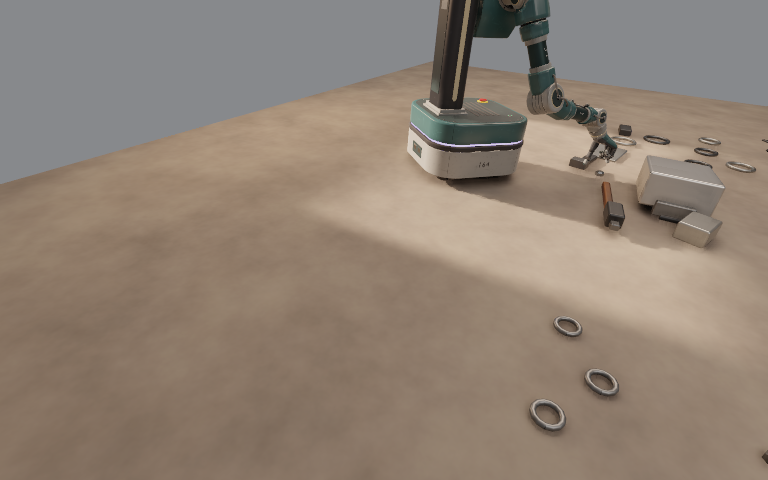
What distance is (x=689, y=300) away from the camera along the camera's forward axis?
3.387 feet

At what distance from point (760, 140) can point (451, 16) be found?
7.087 ft

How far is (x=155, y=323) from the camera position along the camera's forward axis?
87.1 cm

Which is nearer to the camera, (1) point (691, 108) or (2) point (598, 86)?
(1) point (691, 108)

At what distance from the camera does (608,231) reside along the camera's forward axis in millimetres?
1318

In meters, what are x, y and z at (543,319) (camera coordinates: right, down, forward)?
(0.371, 0.185, 0.944)

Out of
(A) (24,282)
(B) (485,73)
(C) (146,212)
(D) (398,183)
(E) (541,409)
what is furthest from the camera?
(B) (485,73)

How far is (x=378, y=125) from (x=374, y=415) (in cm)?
174.1

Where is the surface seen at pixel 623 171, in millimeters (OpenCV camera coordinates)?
(1055, -302, 1786)

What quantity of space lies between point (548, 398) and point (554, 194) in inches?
38.35

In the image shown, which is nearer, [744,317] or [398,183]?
[744,317]

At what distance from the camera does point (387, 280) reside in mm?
1039

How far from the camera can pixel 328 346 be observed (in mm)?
840

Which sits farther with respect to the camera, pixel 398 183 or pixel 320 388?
pixel 398 183

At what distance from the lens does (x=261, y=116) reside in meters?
2.217

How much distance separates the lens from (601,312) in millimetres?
976

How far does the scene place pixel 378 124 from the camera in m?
2.201

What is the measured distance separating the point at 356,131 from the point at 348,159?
39.7cm

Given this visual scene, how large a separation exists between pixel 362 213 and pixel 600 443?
894mm

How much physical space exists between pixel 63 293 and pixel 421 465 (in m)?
0.883

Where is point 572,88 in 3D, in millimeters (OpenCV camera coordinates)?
(1558, -1252, 3351)

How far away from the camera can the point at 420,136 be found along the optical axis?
5.198 ft

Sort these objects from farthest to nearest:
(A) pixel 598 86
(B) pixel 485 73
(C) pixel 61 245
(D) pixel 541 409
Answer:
(B) pixel 485 73 > (A) pixel 598 86 > (C) pixel 61 245 > (D) pixel 541 409
